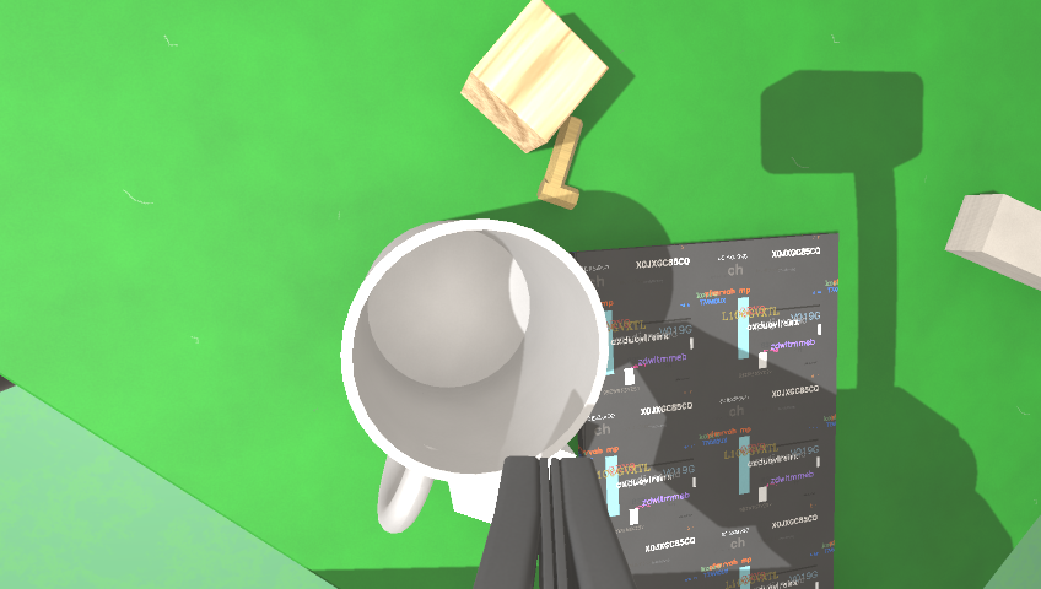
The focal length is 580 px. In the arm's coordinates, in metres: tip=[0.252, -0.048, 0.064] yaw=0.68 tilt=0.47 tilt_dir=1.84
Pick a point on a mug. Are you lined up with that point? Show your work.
Mug: at (470, 356)
Going straight down, the gripper lands at: (480, 367)
Gap right in the image: about -0.004 m
Gap up in the image: about 0.005 m
Image right, in the arm's axes = (cos(yaw), sin(yaw)) = (cos(0.68), sin(0.68)) = (0.778, 0.629)
Image up, in the arm's axes = (-sin(yaw), cos(yaw)) = (-0.629, 0.778)
Move = gap right * image right + gap up * image up = -0.004 * (0.778, 0.629) + 0.005 * (-0.629, 0.778) = (-0.006, 0.001) m
Target = tip + move = (0.252, -0.048) + (-0.006, 0.001) = (0.246, -0.047) m
Distance to move = sqrt((-0.006)^2 + 0.001^2) = 0.006 m
Lined up (within 0.02 m)? 0.006 < 0.02, so yes
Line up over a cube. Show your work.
Cube: at (533, 76)
Going straight down, the gripper lands at: (480, 367)
Gap right in the image: about 0.014 m
Gap up in the image: about 0.121 m
Image right, in the arm's axes = (cos(yaw), sin(yaw)) = (cos(0.68), sin(0.68)) = (0.778, 0.629)
Image up, in the arm's axes = (-sin(yaw), cos(yaw)) = (-0.629, 0.778)
Move = gap right * image right + gap up * image up = 0.014 * (0.778, 0.629) + 0.121 * (-0.629, 0.778) = (-0.065, 0.103) m
Target = tip + move = (0.252, -0.048) + (-0.065, 0.103) = (0.187, 0.055) m
Distance to move = sqrt((-0.065)^2 + 0.103^2) = 0.122 m
Lined up to begin with (within 0.02 m)? 0.122 >= 0.02, so no
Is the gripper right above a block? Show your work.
Block: at (999, 236)
Going straight down, the gripper lands at: (480, 367)
Gap right in the image: about 0.266 m
Gap up in the image: about 0.065 m
Image right, in the arm's axes = (cos(yaw), sin(yaw)) = (cos(0.68), sin(0.68)) = (0.778, 0.629)
Image up, in the arm's axes = (-sin(yaw), cos(yaw)) = (-0.629, 0.778)
Move = gap right * image right + gap up * image up = 0.266 * (0.778, 0.629) + 0.065 * (-0.629, 0.778) = (0.166, 0.218) m
Target = tip + move = (0.252, -0.048) + (0.166, 0.218) = (0.418, 0.170) m
Distance to move = sqrt(0.166^2 + 0.218^2) = 0.274 m
Lined up (within 0.02 m)? 0.274 >= 0.02, so no
